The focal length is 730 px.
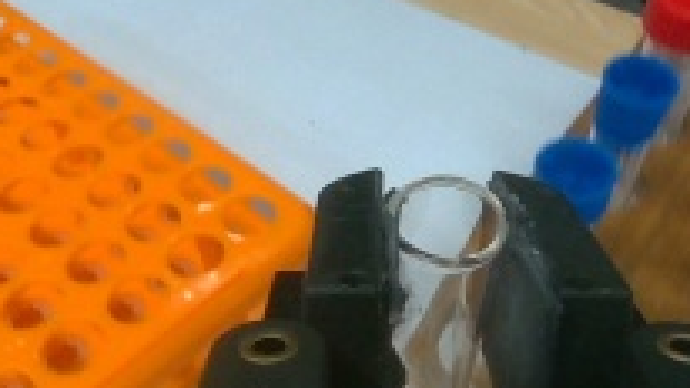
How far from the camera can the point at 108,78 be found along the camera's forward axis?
0.965ft

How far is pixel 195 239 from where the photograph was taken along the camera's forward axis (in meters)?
0.234

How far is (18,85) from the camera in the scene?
0.968ft

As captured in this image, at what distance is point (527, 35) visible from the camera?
0.421 m

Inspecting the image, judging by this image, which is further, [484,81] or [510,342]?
[484,81]

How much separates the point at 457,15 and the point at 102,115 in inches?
9.39

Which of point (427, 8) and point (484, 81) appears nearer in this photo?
point (484, 81)

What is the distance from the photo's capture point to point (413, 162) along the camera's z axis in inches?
12.68

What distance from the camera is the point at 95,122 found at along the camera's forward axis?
0.275m

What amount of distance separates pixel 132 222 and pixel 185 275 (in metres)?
0.031

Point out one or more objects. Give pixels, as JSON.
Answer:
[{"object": "uncapped clear tube", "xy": [443, 199]}]

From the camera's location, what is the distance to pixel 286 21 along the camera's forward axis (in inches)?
16.01

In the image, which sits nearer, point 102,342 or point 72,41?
point 102,342

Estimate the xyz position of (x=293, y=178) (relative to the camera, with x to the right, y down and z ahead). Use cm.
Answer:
(-2.2, -0.7, 31.8)

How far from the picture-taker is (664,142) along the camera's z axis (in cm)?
19.7

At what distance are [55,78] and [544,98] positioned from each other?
0.220m

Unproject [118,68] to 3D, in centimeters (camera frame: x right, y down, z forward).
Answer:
(-11.7, -6.5, 38.1)

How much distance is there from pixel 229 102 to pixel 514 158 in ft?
0.458
